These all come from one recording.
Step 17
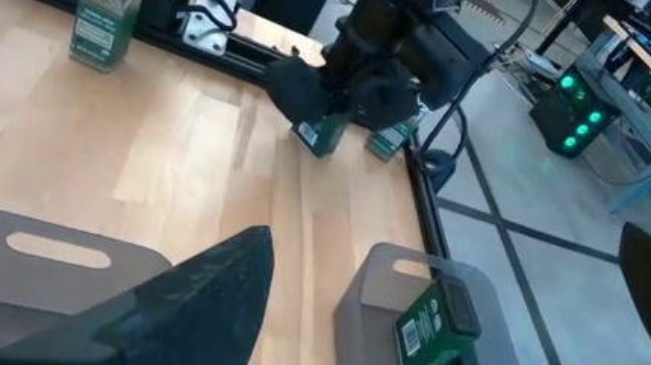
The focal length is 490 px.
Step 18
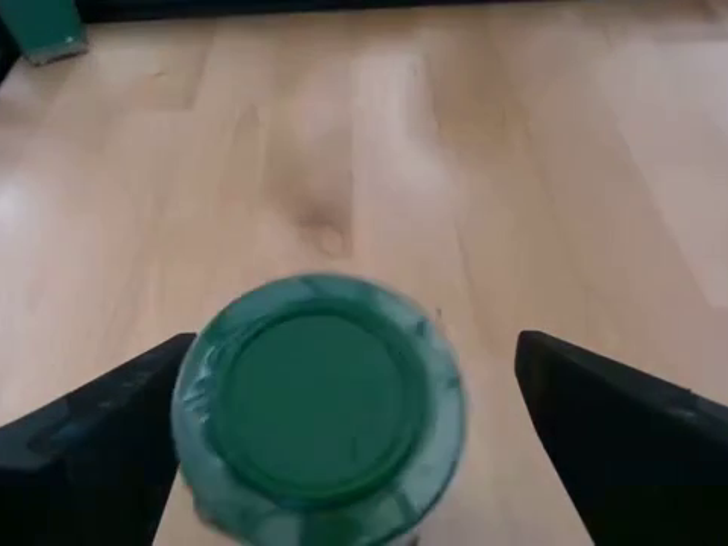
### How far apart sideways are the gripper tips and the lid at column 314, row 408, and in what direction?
Left by 10 millimeters

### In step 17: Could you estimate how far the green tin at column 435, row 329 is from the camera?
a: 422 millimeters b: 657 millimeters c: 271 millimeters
a

